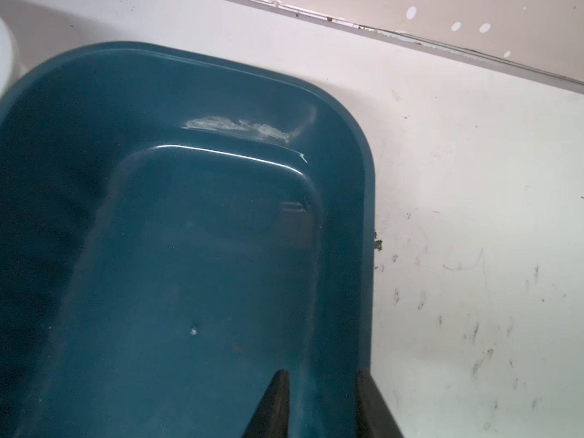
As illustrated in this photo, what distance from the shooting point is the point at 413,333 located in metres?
0.173

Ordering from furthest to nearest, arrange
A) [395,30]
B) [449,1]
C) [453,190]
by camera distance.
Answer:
[395,30] → [449,1] → [453,190]

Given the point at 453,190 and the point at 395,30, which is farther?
the point at 395,30

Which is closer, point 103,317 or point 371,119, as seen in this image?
point 103,317

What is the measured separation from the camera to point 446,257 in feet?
0.628

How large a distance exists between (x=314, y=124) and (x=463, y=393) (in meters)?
0.183

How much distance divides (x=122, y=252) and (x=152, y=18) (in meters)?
0.183

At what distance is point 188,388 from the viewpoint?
15.3 cm

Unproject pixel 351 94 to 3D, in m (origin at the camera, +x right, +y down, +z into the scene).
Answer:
(0.052, -0.099, 0.233)

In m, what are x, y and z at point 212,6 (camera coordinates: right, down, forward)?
(-0.067, -0.172, 0.252)

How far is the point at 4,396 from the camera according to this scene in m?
0.138

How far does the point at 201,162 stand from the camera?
7.58 inches

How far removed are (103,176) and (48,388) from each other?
0.347 feet

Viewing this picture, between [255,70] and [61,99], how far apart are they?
9.1cm

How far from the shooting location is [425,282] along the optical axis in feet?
0.604

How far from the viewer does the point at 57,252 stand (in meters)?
0.156

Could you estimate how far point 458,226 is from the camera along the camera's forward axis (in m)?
0.200

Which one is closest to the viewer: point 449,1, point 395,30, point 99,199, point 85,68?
point 85,68

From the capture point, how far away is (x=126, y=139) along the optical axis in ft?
0.586

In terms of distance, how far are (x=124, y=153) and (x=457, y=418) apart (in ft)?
0.841

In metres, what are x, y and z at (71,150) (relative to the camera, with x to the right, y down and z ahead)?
(-0.111, -0.032, 0.156)

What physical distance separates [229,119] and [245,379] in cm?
14.1

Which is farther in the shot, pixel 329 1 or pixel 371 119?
pixel 329 1
